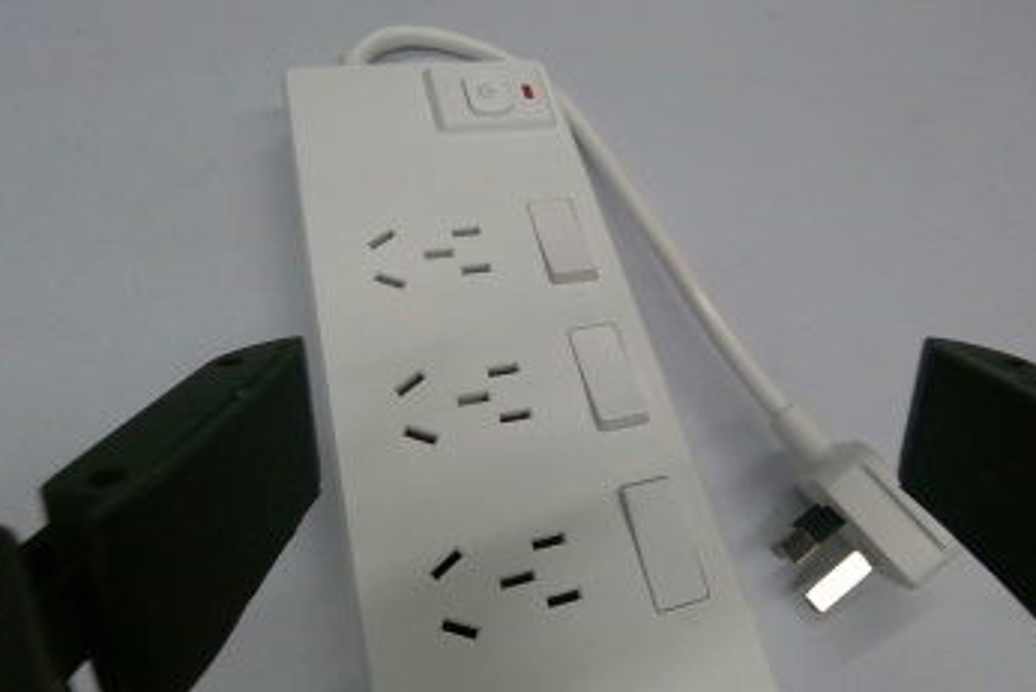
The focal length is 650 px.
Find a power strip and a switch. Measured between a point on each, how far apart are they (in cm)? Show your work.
Power strip: pixel (555, 606), depth ~ 14.1 cm
Switch: pixel (612, 387), depth ~ 16.7 cm
Difference in the image plane ~ 4.9 cm
Depth difference = 16.7 - 14.1 = 2.6 cm
Straight-line distance = sqrt(difference in the image plane**2 + depth difference**2) = sqrt(4.9**2 + 2.6**2) = 5.5 cm
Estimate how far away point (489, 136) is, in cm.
20.2
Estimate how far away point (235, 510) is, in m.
0.076
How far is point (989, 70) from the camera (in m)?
0.316
